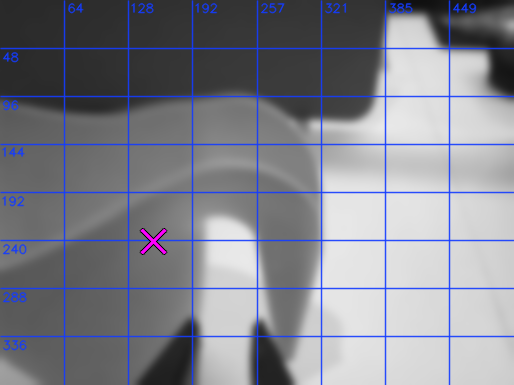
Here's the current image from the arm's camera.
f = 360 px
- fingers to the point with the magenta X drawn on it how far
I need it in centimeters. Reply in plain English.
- My estimate: 5.3 cm.
